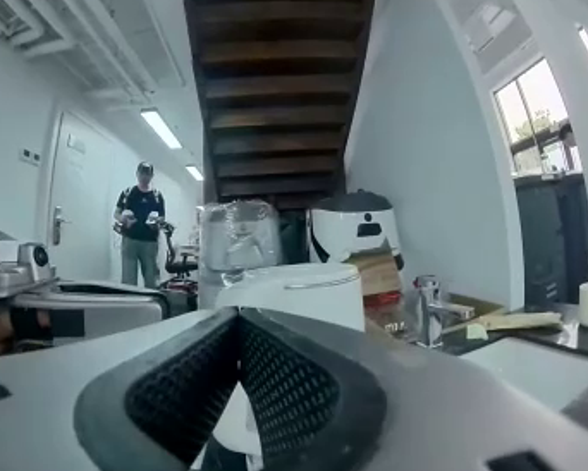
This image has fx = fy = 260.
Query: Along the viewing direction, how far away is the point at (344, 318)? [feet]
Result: 1 foot
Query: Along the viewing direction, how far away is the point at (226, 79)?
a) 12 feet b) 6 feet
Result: b
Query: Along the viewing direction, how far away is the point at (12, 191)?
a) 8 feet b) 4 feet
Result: b
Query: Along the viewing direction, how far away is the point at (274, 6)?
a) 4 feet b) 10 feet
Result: a
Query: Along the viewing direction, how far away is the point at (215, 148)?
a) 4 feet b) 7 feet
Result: b
